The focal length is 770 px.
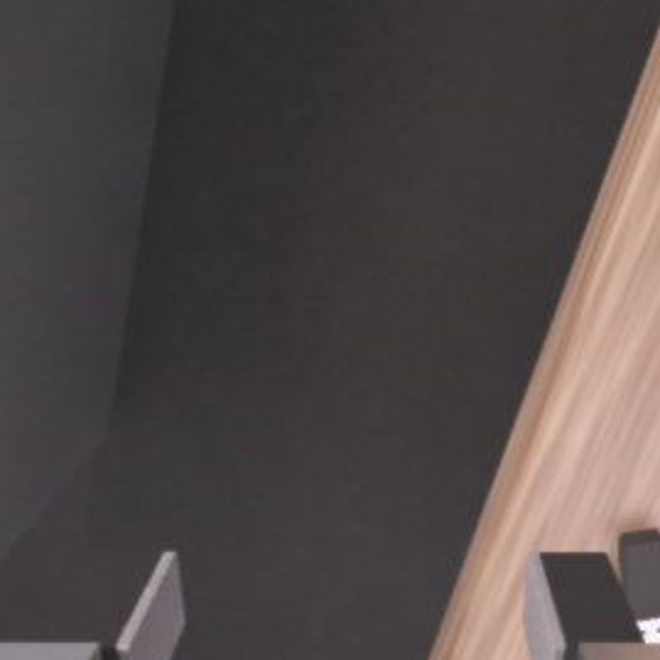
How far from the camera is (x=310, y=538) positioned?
1.12 metres

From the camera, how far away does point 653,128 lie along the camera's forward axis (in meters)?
0.20

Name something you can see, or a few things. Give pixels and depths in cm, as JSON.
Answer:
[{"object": "plug", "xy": [646, 582], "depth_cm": 23.2}]

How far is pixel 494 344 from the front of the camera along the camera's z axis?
3.301 feet

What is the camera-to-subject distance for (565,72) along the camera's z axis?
0.90 meters

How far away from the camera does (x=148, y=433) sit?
42.82 inches
